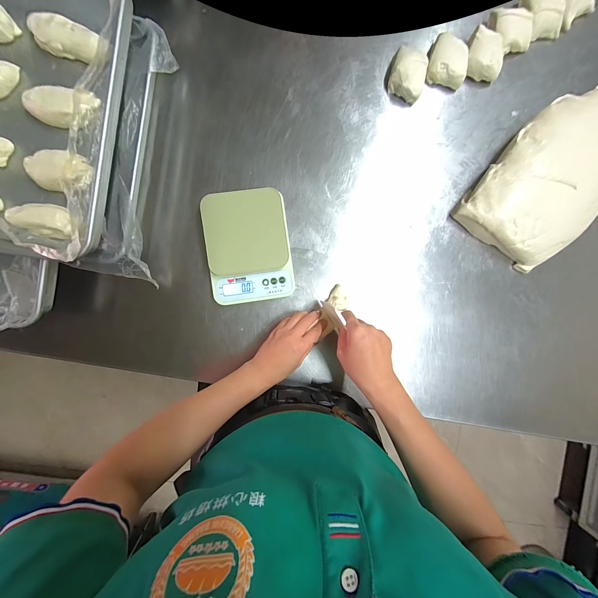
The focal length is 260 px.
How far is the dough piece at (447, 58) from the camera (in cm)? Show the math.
Opposite edges: (447, 32), (447, 88)
True size ~ 10.6 cm
Size in the image = 88 - 32 = 56 px
Distance from the camera = focal length * true size / size in the image = 260 * 10.6 / 56 = 49.2 cm
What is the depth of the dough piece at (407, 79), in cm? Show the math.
Opposite edges: (415, 49), (399, 99)
True size ~ 9.8 cm
Size in the image = sqrt((415 - 399)**2 + (99 - 49)**2) = 52 px
Distance from the camera = focal length * true size / size in the image = 260 * 9.8 / 52 = 49.0 cm
